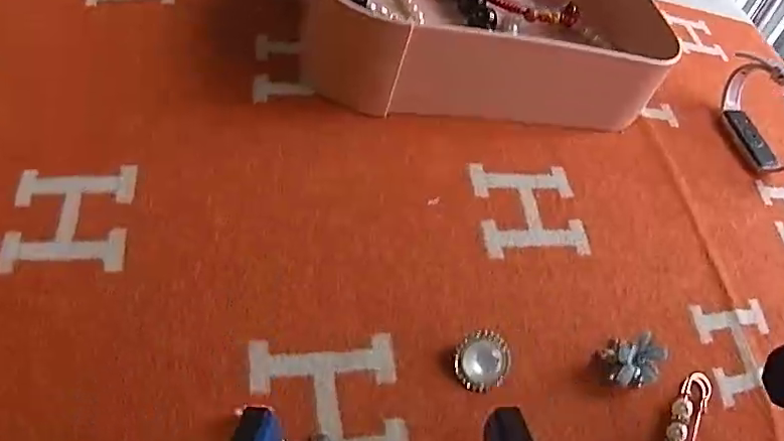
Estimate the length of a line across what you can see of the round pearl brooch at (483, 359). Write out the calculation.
Real size ≈ 2.1 cm
Opposite edges: (459, 383), (504, 339)
Size in pixels = √((504 − 459)² + (383 − 339)²) = 63 px
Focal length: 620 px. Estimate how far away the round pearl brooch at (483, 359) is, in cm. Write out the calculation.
Distance = focal length × real size / size in pixels = 620 × 2.1 / 63 = 20.7 cm
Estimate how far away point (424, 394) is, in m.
0.191
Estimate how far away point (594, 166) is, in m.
0.266
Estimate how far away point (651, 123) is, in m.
0.297
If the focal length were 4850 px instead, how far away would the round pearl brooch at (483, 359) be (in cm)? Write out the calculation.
Distance = focal length × real size / size in pixels = 4850 × 2.1 / 63 = 161.7 cm
